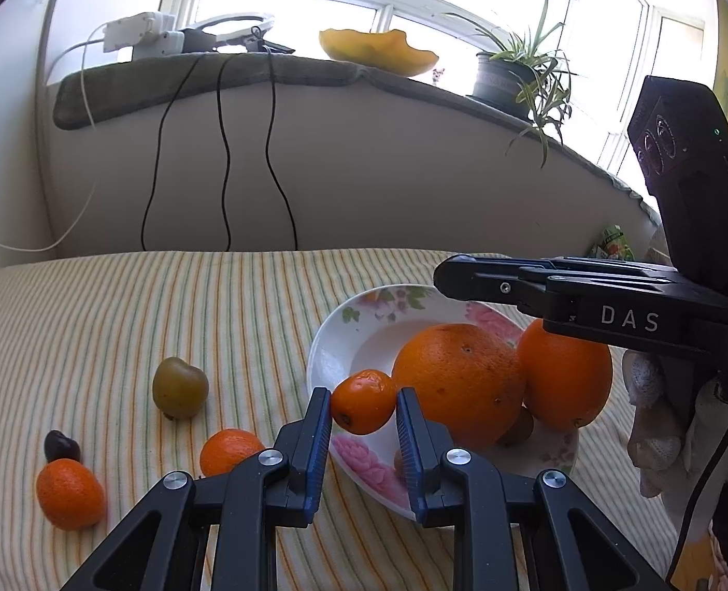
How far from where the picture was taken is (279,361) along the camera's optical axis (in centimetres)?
19.6

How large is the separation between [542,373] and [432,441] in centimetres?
10.0

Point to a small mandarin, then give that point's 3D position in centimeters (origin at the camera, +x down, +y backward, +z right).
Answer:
[363,401], at (3.7, -10.6, 0.0)

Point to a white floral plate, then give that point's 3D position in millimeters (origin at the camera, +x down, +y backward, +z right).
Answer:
[365,312], at (11, -209, 1)

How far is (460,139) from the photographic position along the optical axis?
1.423 feet

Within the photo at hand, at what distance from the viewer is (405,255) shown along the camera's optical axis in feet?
1.104

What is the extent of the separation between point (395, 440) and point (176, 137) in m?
0.395

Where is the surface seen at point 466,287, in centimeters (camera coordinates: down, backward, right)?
(-0.4, -14.7, 4.9)

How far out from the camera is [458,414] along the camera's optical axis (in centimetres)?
13.2

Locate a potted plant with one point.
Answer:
(516, 78)

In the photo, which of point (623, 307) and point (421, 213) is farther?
point (421, 213)

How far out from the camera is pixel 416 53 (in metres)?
0.335

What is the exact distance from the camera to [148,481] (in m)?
0.112

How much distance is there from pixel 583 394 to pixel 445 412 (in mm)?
79

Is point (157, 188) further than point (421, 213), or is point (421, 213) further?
point (421, 213)

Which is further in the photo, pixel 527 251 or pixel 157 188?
pixel 527 251

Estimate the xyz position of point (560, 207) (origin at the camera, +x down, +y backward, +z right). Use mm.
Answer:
(-198, -583, 431)

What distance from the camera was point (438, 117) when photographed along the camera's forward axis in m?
0.404

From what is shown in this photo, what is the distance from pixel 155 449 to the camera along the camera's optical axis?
0.126 meters

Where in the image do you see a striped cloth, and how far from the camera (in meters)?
(173, 302), 0.209 meters

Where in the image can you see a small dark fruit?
(61,446)

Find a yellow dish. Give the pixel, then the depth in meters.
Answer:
[379,54], 0.332 meters

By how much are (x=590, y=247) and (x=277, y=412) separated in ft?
2.880
